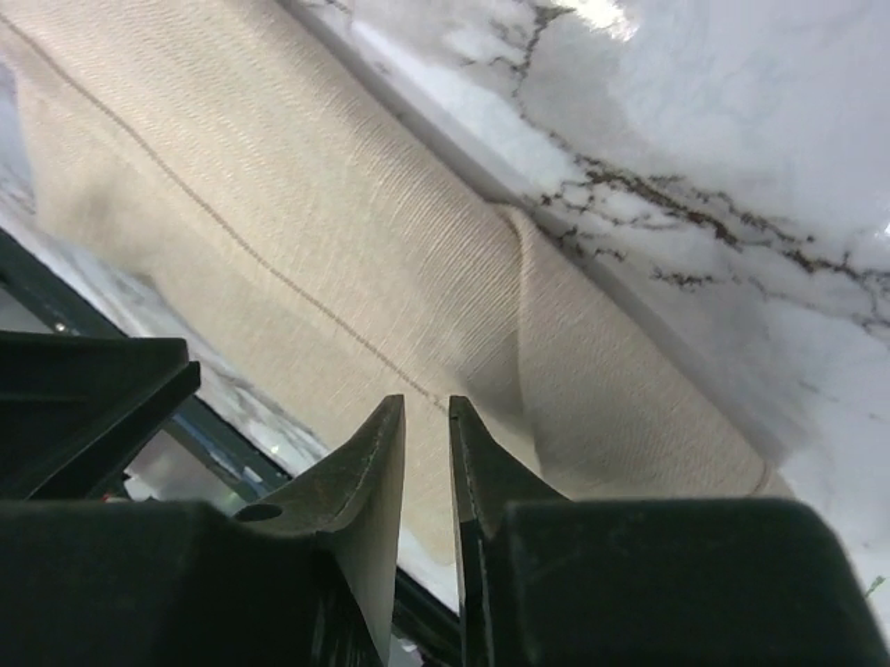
sideways offset of the plain beige-tan cloth napkin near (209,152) from fingertips: left 0.063 m
distance from camera to the plain beige-tan cloth napkin: 0.158 m
